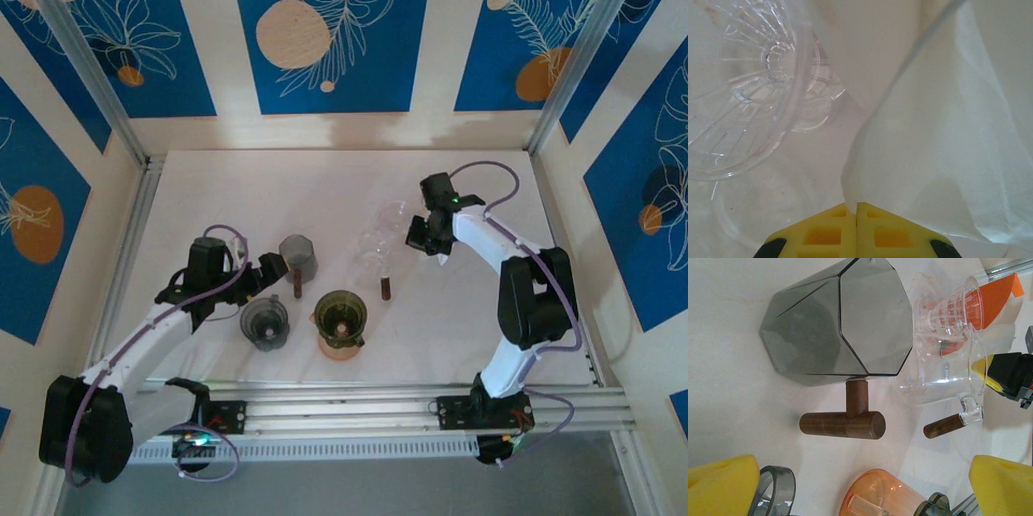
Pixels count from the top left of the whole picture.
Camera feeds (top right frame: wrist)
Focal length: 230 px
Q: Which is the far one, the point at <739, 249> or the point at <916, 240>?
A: The point at <739, 249> is the more distant one.
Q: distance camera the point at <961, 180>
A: The camera is 14.7 cm from the point at <961, 180>.
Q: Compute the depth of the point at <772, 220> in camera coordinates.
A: Maybe 19.1 cm.
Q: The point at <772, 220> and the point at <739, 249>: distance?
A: The distance is about 5.5 cm.
